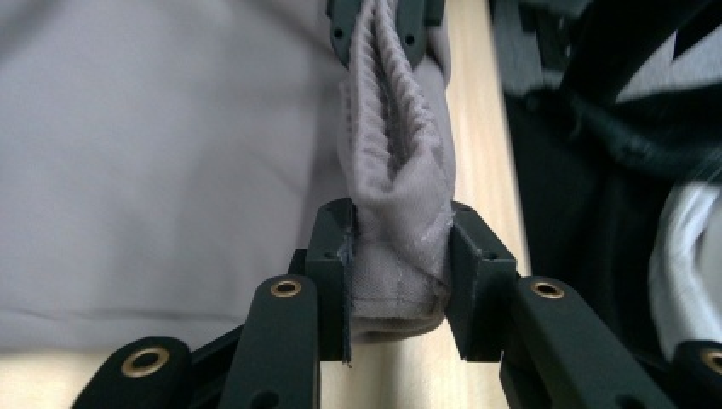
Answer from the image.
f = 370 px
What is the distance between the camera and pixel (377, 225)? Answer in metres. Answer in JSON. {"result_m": 0.09}
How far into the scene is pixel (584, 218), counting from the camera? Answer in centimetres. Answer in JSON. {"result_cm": 25}
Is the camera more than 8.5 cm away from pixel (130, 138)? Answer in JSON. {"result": true}
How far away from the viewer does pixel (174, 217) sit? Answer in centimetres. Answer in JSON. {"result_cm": 14}
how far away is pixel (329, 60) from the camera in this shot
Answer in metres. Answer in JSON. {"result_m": 0.18}
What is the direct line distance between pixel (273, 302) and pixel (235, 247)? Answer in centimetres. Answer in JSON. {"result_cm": 8}
